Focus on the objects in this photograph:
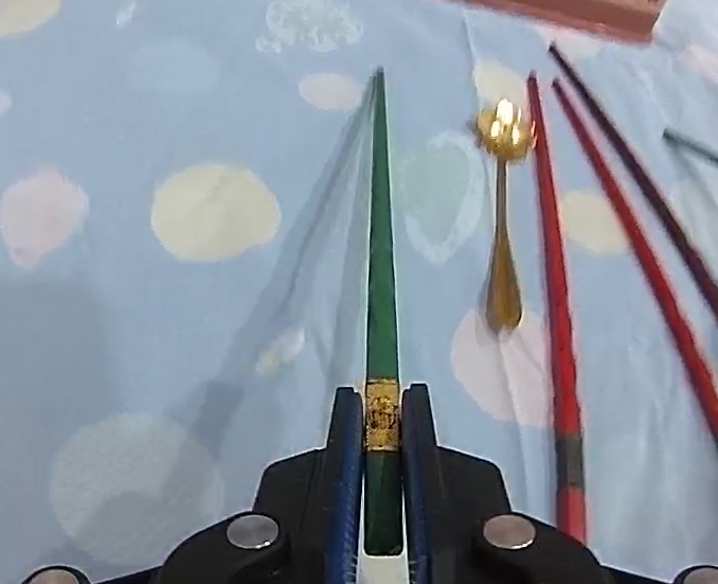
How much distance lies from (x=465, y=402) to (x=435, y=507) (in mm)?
124

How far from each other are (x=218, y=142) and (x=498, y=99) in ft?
0.46

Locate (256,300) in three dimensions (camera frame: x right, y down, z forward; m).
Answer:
(-0.033, 0.003, 0.211)

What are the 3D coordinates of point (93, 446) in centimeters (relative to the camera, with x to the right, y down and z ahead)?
(-7.5, 4.5, 17.2)

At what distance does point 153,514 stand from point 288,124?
165mm

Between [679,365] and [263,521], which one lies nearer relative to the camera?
[263,521]

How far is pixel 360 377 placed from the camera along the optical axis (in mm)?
202

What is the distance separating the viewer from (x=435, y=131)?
0.910 feet

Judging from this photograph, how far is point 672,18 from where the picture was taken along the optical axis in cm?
41.1

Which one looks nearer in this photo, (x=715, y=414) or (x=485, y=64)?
(x=715, y=414)

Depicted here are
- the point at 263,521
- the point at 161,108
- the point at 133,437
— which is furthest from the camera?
the point at 161,108

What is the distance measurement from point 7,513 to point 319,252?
0.13 meters

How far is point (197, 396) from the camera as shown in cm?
18.8

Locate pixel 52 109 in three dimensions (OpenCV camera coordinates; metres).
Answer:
(-0.129, -0.073, 0.243)

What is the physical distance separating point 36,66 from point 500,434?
24.7 centimetres

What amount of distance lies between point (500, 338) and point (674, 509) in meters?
0.09

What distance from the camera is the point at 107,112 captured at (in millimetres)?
247

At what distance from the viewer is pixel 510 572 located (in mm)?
70

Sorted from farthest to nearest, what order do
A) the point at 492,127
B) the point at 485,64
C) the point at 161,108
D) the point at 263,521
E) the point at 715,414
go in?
the point at 485,64
the point at 492,127
the point at 161,108
the point at 715,414
the point at 263,521

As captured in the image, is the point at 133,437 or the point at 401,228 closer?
the point at 133,437

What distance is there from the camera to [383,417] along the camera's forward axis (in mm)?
124

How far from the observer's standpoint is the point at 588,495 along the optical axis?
0.19 m

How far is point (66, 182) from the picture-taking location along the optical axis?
8.76 inches
